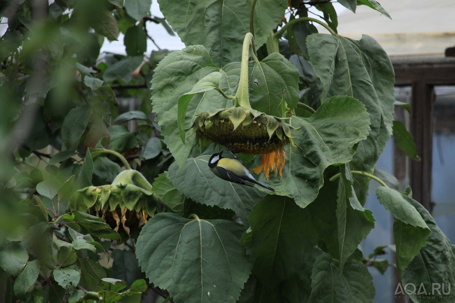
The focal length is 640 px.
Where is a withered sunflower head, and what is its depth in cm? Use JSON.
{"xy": [247, 134], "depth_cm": 115.2}
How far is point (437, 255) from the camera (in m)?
1.576
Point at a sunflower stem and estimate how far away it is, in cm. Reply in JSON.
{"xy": [244, 72], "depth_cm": 120.2}
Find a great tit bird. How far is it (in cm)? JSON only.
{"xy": [232, 171], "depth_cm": 123.8}
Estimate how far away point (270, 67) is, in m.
1.379
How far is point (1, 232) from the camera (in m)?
0.723
